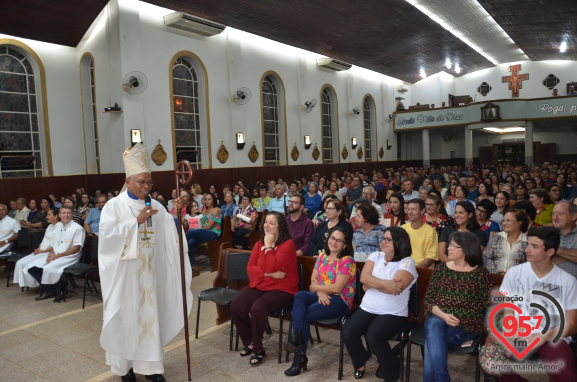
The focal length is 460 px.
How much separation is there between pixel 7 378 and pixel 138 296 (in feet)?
4.36

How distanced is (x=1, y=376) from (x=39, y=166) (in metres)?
8.51

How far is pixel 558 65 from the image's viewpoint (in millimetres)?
22062

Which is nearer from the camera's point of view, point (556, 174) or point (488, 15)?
point (556, 174)

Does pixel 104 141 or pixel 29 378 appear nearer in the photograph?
pixel 29 378

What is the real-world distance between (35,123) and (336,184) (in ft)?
24.0

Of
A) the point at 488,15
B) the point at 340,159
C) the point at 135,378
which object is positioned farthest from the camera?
the point at 340,159

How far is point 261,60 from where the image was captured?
1419 cm

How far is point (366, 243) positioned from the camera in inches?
177

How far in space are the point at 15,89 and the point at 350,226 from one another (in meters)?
9.49

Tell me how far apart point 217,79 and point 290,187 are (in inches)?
187

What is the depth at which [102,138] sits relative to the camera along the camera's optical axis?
37.0 feet

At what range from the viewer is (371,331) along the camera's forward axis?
321 cm

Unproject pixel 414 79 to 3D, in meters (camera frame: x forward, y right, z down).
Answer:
(22.94, 6.28, -5.54)

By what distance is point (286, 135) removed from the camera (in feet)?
50.4

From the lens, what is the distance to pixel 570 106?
17.9 m

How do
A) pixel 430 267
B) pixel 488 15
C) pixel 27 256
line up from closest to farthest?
pixel 430 267
pixel 27 256
pixel 488 15

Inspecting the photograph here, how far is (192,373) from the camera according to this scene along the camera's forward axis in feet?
11.9

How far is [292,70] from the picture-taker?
15.5m

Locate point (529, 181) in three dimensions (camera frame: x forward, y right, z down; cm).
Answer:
(765, 401, -15)

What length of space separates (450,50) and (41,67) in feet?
48.7

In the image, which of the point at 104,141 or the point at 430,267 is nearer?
the point at 430,267

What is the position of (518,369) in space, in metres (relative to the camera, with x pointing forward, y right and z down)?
(2.71, 1.36, 1.05)
